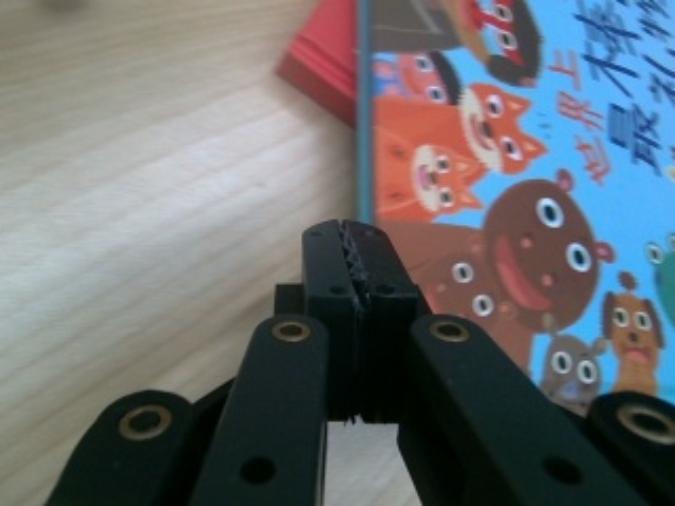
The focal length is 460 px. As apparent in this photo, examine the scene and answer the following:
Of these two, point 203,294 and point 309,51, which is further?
point 309,51

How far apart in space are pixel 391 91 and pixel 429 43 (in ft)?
0.091

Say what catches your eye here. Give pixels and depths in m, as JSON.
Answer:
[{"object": "red book", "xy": [328, 64], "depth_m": 0.132}]

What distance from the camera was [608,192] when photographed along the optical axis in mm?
166

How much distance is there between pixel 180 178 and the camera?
0.115 m

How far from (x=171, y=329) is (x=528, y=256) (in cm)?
10.0

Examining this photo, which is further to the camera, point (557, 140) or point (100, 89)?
point (557, 140)

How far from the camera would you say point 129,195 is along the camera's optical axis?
0.353 feet

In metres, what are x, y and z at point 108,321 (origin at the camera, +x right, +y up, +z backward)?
(-0.052, -0.015, -0.099)

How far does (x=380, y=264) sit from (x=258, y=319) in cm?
4.3

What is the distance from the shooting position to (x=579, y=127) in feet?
0.556

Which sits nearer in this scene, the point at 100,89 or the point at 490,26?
the point at 100,89

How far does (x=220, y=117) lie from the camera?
0.124m

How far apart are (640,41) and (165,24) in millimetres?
190

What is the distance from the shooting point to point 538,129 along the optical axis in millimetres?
157

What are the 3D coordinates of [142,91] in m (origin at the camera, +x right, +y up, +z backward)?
(-0.051, 0.042, -0.116)

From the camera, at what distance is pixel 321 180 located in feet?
0.441

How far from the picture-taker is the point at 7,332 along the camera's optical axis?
0.292 ft
